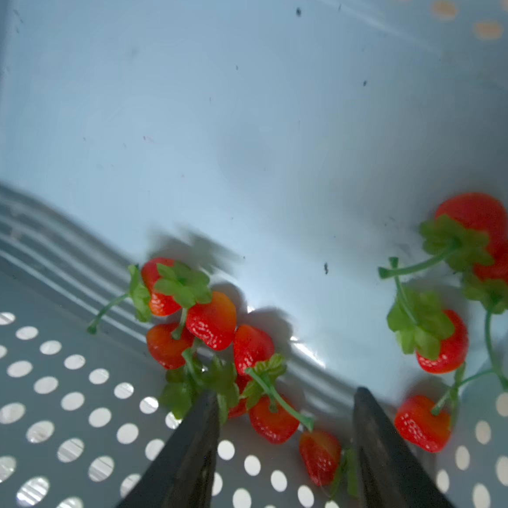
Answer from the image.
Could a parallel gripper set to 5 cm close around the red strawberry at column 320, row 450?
yes
